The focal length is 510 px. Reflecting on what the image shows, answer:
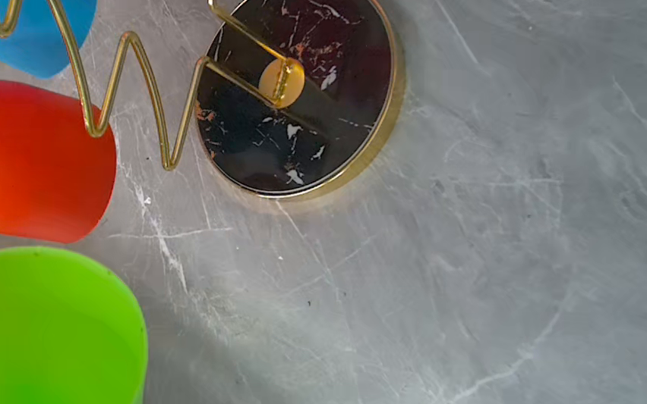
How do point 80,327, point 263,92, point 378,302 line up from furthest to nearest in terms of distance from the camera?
point 263,92 > point 378,302 > point 80,327

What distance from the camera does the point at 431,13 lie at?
363mm

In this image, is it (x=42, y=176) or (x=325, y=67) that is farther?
(x=325, y=67)

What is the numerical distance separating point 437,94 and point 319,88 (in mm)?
71

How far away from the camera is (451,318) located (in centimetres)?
33.7

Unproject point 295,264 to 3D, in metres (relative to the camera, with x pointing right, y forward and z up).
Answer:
(-0.023, 0.375, -0.041)

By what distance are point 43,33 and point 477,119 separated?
0.26 metres

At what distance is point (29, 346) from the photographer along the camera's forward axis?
0.17m

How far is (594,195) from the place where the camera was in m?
0.32

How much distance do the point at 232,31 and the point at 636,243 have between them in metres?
0.27

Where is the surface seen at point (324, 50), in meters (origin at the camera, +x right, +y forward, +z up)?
(-0.002, 0.364, 0.098)

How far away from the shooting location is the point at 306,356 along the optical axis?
364 millimetres

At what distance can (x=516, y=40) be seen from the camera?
0.34 metres

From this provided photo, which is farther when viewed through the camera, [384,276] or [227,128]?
[227,128]

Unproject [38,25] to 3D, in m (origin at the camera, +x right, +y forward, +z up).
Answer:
(-0.163, 0.262, 0.097)

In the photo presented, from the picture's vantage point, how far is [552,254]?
1.064 feet

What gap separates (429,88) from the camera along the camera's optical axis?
35.7 centimetres

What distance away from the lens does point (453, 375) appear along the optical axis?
33.3cm

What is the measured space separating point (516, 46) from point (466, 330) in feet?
0.51

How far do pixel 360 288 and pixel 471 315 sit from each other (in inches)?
2.45

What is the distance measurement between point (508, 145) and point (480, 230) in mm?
48

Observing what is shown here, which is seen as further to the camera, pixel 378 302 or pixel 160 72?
pixel 160 72

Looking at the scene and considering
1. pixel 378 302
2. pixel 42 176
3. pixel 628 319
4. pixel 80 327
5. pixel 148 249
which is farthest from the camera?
pixel 148 249
